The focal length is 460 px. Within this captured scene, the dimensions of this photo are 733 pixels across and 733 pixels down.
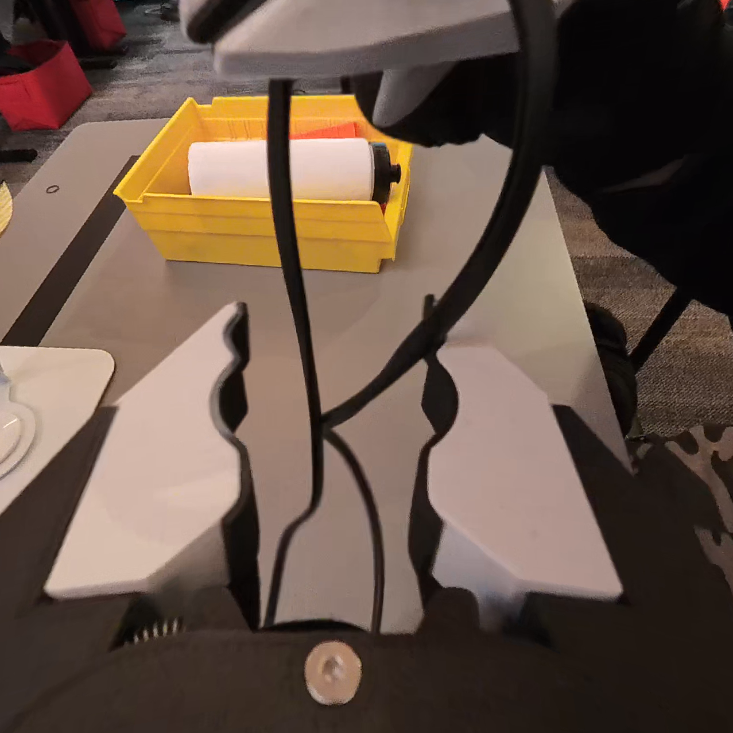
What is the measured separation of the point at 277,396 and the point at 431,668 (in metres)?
0.390

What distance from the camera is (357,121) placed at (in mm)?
566

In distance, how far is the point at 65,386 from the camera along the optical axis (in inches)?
17.36

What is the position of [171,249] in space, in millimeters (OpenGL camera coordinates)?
(-232, 141, -529)

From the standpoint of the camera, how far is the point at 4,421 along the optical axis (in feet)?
1.350

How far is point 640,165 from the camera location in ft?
0.684

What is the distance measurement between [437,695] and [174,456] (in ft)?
0.175

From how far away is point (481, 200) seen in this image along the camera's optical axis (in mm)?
582

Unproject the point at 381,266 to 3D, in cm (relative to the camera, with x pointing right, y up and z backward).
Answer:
(1.6, 11.7, -52.4)

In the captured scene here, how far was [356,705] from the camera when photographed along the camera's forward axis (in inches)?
1.90

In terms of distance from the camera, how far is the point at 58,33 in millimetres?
2503

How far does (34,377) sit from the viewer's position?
0.448 m

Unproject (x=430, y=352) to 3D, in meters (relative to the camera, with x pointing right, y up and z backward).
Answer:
(0.016, 0.004, -0.119)

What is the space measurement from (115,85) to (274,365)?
2.944 m

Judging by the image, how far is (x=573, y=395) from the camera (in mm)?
418
